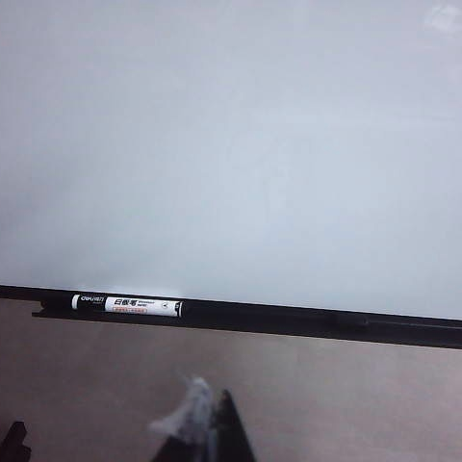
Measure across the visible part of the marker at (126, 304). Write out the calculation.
Real size ≈ 11.3 cm
Edge pixels: (71, 301), (180, 308)
Size in the image = √((180 − 71)² + (308 − 301)²) = 109 px
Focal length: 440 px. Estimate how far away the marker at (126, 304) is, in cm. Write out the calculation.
Distance = focal length × real size ÷ size in the image = 440 × 11.3 ÷ 109 = 45.6 cm
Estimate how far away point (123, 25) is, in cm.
33.9
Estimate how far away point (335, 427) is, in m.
1.150
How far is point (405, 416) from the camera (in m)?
1.190
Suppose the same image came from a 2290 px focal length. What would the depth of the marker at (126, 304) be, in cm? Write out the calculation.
Distance = focal length × real size ÷ size in the image = 2290 × 11.3 ÷ 109 = 237.4 cm
